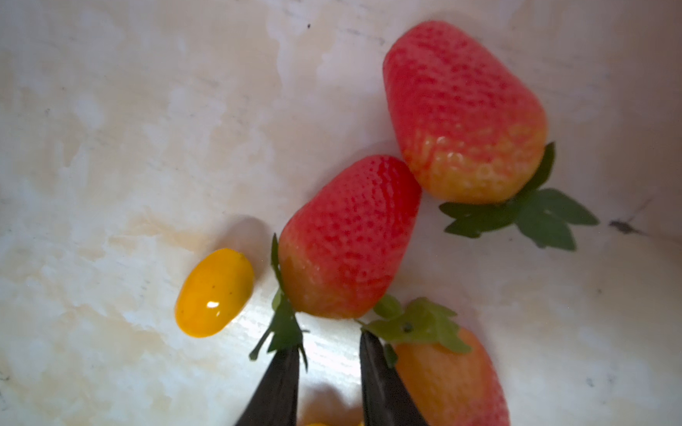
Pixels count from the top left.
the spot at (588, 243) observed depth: 0.11 metres
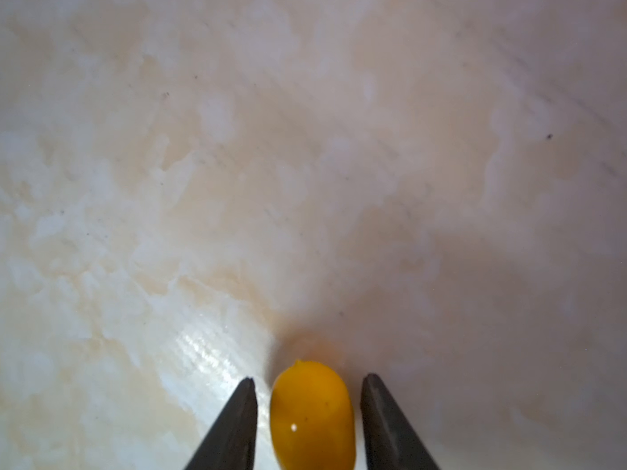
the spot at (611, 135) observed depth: 0.09 metres
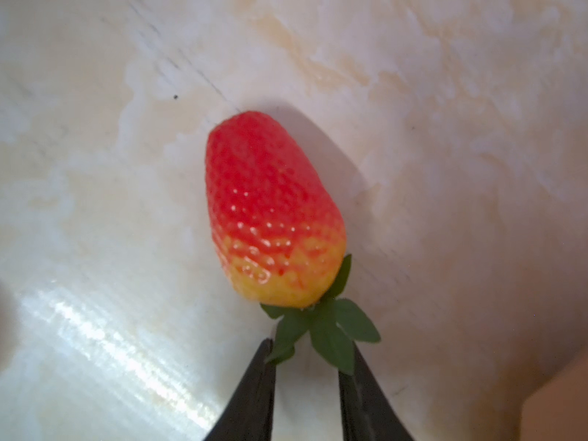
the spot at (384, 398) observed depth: 0.07 metres
